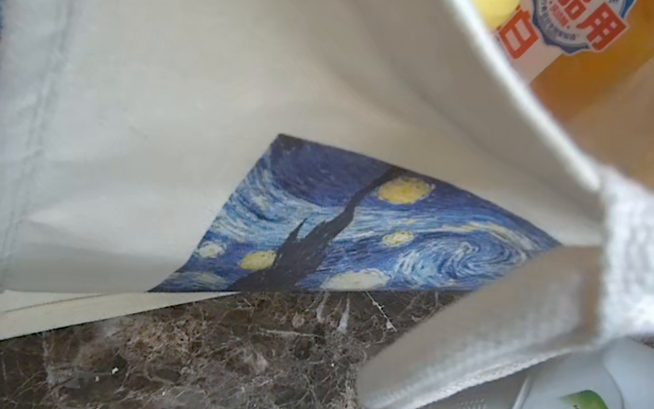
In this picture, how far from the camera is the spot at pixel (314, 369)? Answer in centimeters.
Roughly 32.4 cm.
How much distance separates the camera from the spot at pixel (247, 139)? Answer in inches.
Roughly 4.6 in from the viewpoint.
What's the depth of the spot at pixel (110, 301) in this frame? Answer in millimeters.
283 mm, roughly.
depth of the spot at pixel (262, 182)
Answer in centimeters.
The camera is 13.8 cm from the spot at pixel (262, 182).
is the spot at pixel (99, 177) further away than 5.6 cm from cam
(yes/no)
yes
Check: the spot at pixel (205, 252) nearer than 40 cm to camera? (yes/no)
yes
